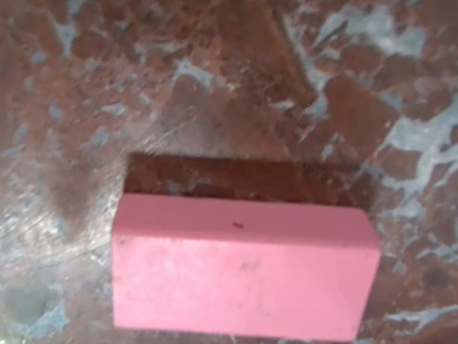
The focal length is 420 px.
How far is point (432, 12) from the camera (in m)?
0.086
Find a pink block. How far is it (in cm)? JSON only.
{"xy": [218, 265], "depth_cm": 9.7}
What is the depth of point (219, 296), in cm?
10.1
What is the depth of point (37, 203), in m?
0.108
